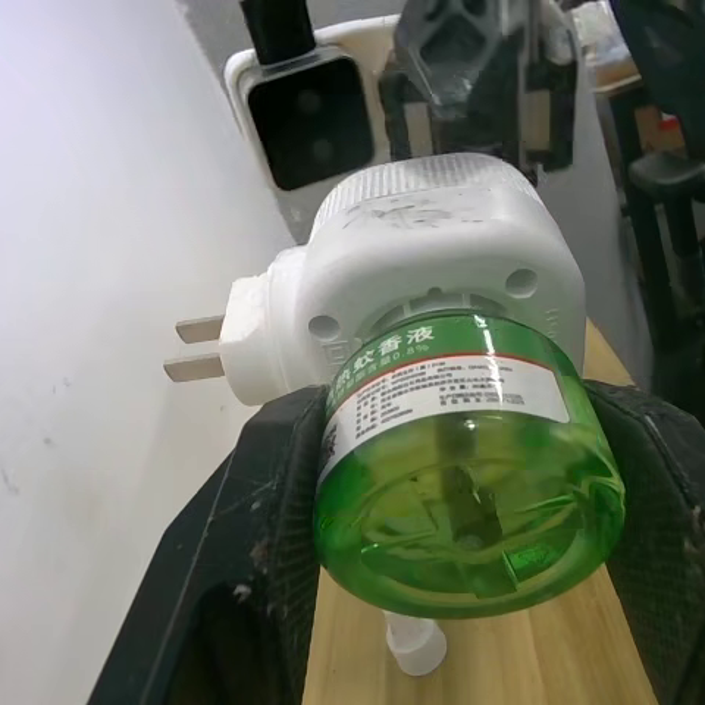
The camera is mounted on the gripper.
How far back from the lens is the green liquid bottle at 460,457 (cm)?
approx. 6.6 centimeters
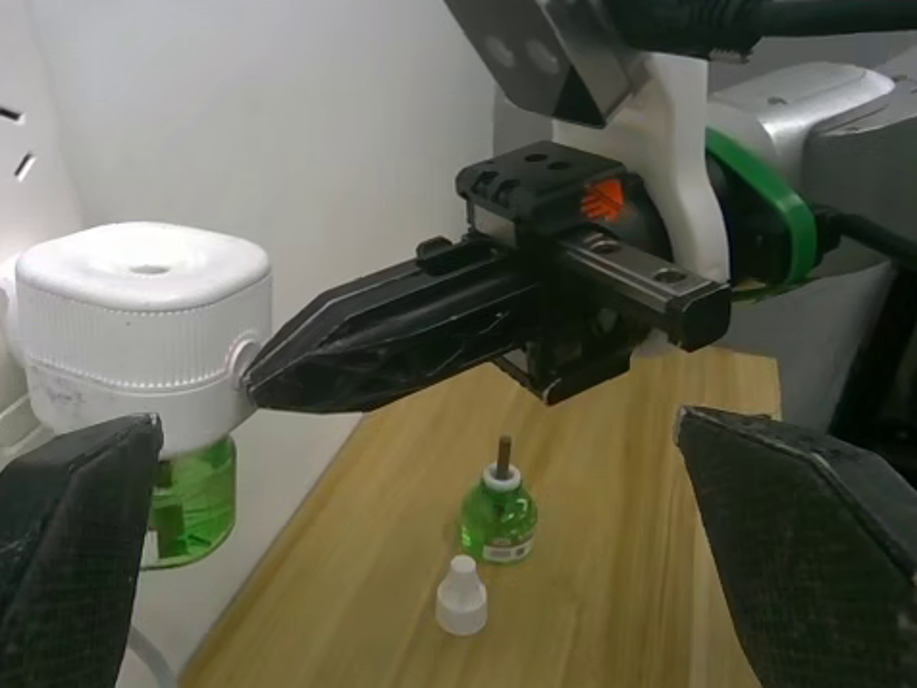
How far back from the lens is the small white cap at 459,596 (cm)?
approx. 38.3 centimeters
